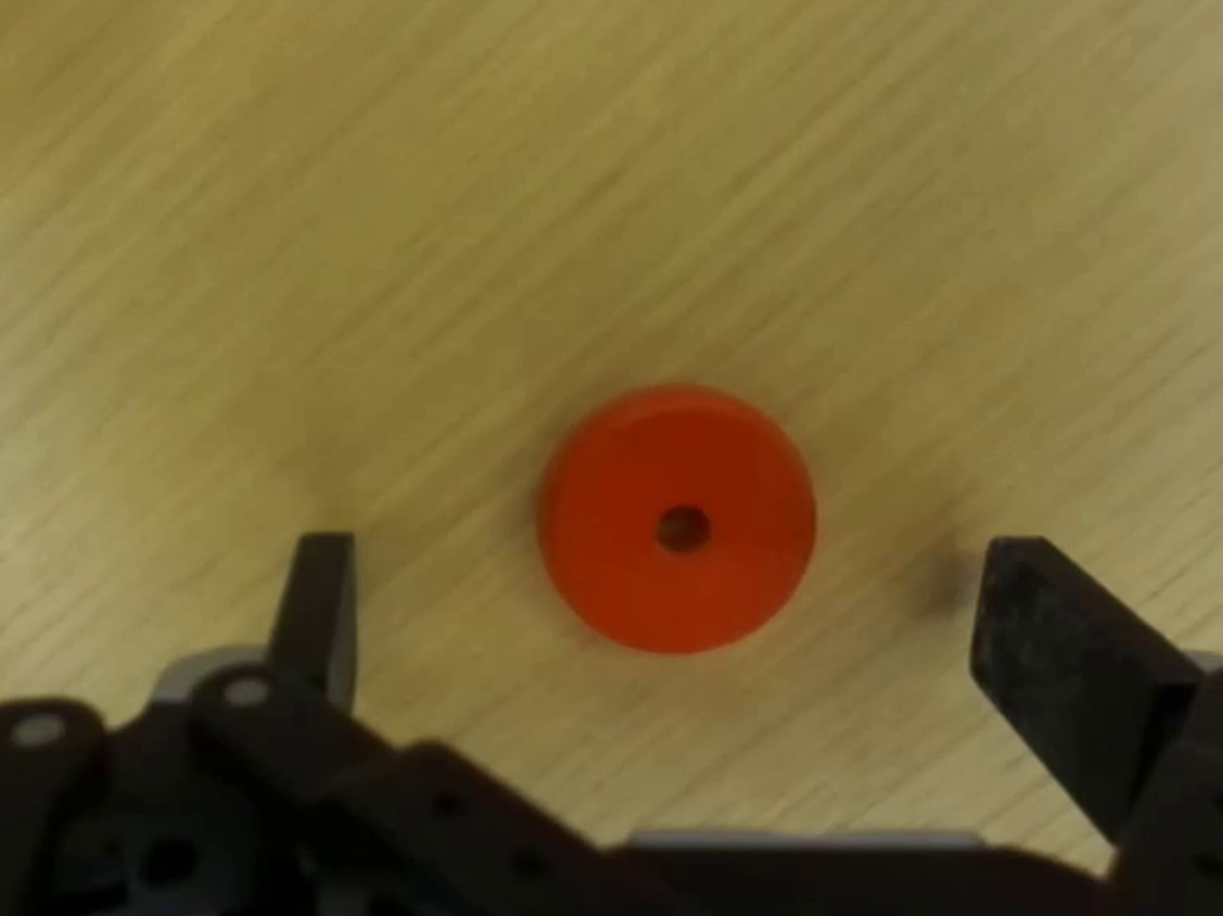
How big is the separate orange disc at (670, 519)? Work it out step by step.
True size ≈ 3.7 cm
Edge pixels: (540, 519), (815, 519)
Size in the image = 815 - 540 = 275 px
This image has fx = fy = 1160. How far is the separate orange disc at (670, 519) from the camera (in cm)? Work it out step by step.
Distance from the camera = focal length × true size / size in the image = 1160 × 3.7 / 275 = 15.6 cm
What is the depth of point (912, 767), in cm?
17.5
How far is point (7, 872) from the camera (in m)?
0.090
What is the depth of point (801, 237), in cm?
15.4
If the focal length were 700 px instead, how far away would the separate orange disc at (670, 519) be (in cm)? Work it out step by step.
Distance from the camera = focal length × true size / size in the image = 700 × 3.7 / 275 = 9.4 cm
